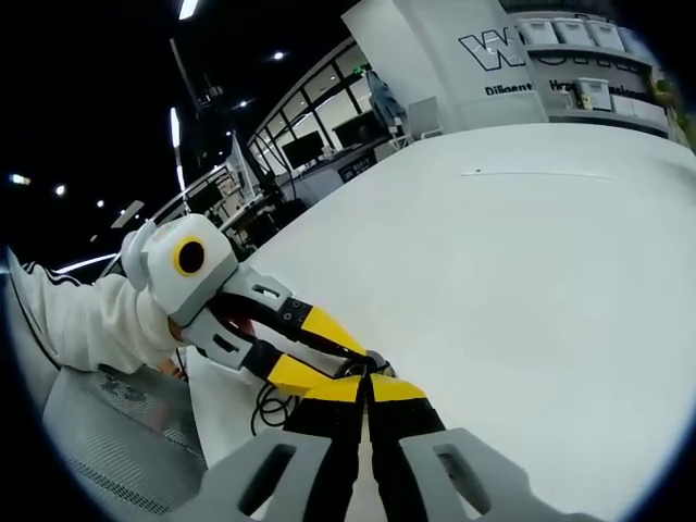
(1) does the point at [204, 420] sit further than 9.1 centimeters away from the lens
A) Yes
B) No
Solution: A
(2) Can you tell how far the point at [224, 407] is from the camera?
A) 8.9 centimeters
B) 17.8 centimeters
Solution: B
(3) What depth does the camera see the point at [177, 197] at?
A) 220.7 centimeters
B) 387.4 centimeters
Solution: B
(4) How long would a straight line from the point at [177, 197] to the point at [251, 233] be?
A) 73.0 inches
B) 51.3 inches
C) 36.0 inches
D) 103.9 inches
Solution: D
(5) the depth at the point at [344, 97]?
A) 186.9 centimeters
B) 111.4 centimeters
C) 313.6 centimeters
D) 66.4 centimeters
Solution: C
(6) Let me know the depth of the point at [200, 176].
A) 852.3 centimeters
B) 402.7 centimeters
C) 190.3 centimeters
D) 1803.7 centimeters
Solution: B
